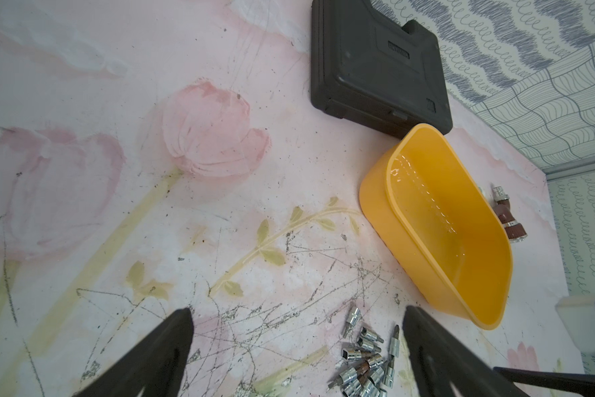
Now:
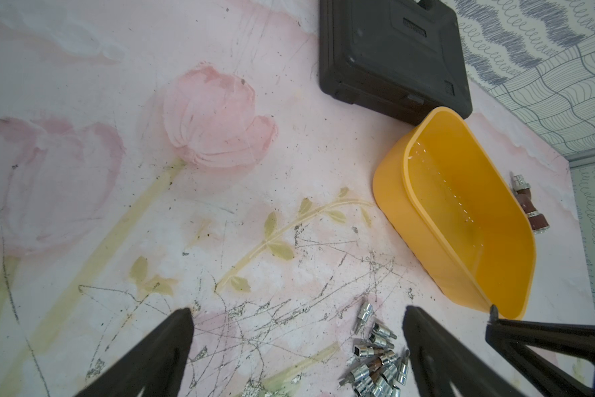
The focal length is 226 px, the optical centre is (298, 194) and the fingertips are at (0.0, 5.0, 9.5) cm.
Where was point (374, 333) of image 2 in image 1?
[362, 337]
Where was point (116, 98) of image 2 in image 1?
[118, 111]
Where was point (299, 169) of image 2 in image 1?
[291, 179]
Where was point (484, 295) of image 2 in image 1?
[463, 302]
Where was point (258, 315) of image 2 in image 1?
[250, 319]
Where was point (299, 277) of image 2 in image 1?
[290, 282]
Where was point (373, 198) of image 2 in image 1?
[359, 208]
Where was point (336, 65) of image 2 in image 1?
[326, 83]
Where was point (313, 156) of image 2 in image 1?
[304, 167]
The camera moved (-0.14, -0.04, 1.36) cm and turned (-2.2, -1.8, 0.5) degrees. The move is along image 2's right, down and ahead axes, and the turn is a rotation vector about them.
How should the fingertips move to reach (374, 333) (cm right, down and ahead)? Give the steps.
Match in image 1: (362, 337)
Lens distortion: small
Without the rotation = (362, 337) rotated by (2.2, 1.8, -0.5) degrees = (369, 326)
Disparity in y = 326 - 333 = -7 px, too small to triangulate
Depth by eye ≈ 25.0 cm
Right of the camera ≈ 8.5 cm
Down from the camera ≈ 14.5 cm
From the fingertips = (right, down, depth) - fingertips = (8.5, 14.5, 25.0) - (0.0, 5.0, 9.5) = (8.5, 9.5, 15.5) cm
Between the fingers? no
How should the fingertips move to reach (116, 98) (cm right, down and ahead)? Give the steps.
Match in image 1: (118, 111)
Lens distortion: small
Without the rotation = (118, 111) rotated by (2.2, 1.8, -0.5) degrees = (126, 105)
Disparity in x = 126 - 116 = 10 px
Pixels from centre = 126 - 298 = -172 px
Depth = (focal length * move right - pixels from centre * move ahead) / disparity = (226 * (-0.14) - (-172) * 1.36) / 10 = (-31.64 - (-233.92)) / 10 = 202.28 / 10 = 20.2 cm
Right of the camera ≈ -16.3 cm
Down from the camera ≈ -8.0 cm
From the fingertips = (right, down, depth) - fingertips = (-16.3, -8.0, 20.2) - (0.0, 5.0, 9.5) = (-16.3, -13.0, 10.7) cm
Between the fingers? no
